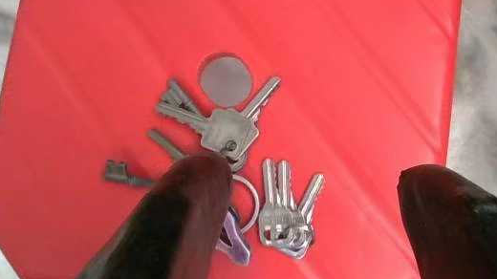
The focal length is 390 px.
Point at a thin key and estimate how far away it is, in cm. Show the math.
Pixel: (251, 111)
Edge pixels: (247, 117), (279, 77)
Size in the image = sqrt((279 - 247)^2 + (117 - 77)^2) = 51 px
Real size: about 2.7 cm
Distance = focal length * real size / size in the image = 390 * 2.7 / 51 = 20.6 cm
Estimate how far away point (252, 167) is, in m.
0.202
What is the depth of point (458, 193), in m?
0.077
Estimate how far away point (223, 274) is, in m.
0.198
